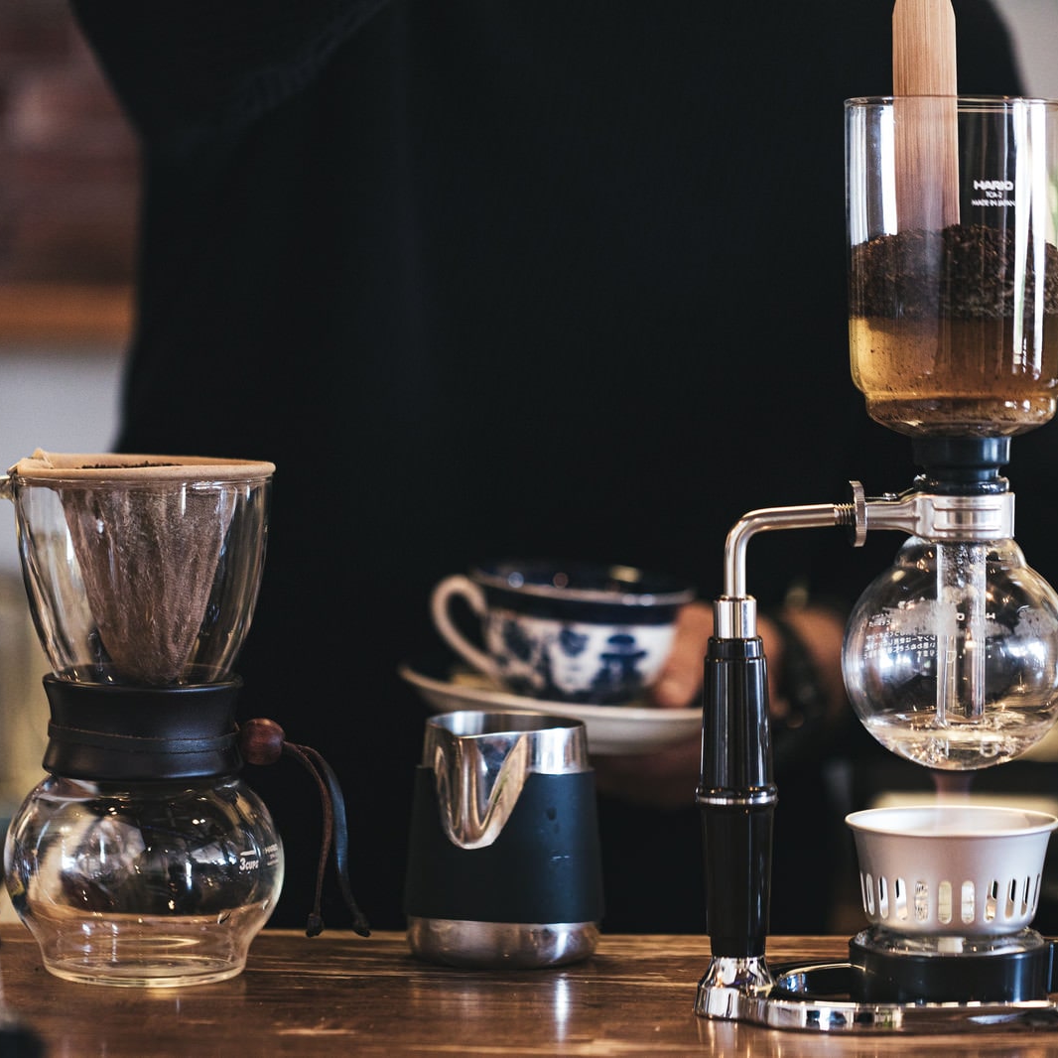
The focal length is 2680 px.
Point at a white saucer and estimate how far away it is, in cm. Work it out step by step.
Pixel: (598, 719)
Edges: (398, 674), (691, 737)
Apparent size = √((691 - 398)² + (737 - 674)²) = 300 px
Physical size ≈ 13.0 cm
Distance from the camera = focal length · physical size / apparent size = 2680 · 13.0 / 300 = 116.1 cm
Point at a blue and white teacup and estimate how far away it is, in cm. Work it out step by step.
Pixel: (565, 628)
Edges: (432, 615), (673, 637)
Apparent size = √((673 - 432)² + (637 - 615)²) = 242 px
Physical size ≈ 11.0 cm
Distance from the camera = focal length · physical size / apparent size = 2680 · 11.0 / 242 = 121.8 cm
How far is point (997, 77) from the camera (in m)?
1.354
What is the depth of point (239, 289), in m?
1.436
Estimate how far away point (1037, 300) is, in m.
0.949
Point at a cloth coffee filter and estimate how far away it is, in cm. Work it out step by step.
Pixel: (146, 549)
Edges: (133, 457), (168, 685)
Apparent size = √((168 - 133)² + (685 - 457)²) = 231 px
Physical size ≈ 8.7 cm
Distance from the camera = focal length · physical size / apparent size = 2680 · 8.7 / 231 = 100.9 cm
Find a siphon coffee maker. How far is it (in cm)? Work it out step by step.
Pixel: (942, 589)
Edges: (878, 1025), (950, 24)
Apparent size = √((950 - 878)² + (1025 - 24)²) = 1004 px
Physical size ≈ 36.1 cm
Distance from the camera = focal length · physical size / apparent size = 2680 · 36.1 / 1004 = 96.4 cm
